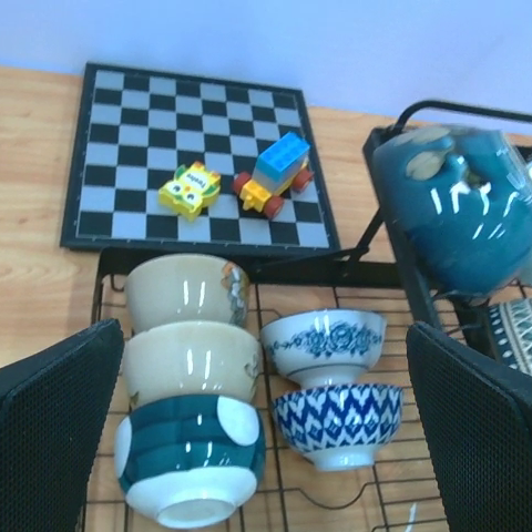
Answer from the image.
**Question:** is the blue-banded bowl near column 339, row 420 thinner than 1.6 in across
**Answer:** no

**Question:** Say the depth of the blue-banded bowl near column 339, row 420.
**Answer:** 36.3 cm

